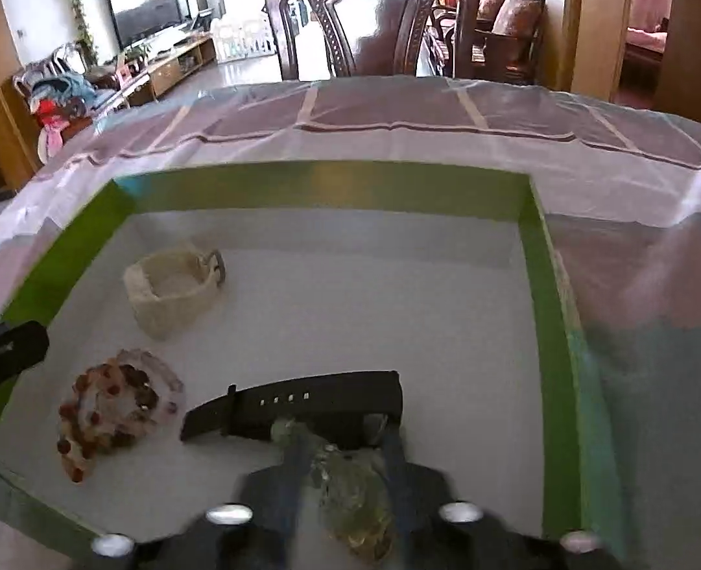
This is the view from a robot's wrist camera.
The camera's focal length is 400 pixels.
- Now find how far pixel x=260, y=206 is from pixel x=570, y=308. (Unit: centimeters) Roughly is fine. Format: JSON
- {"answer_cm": 20}
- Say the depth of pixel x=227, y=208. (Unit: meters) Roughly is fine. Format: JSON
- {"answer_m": 0.25}
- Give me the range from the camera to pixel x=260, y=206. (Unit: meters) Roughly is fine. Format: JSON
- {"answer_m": 0.25}
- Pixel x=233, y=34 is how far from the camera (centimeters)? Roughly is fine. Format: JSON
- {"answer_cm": 382}
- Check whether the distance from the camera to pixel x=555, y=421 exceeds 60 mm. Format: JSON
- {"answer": true}
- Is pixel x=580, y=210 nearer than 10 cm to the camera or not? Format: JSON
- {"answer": false}
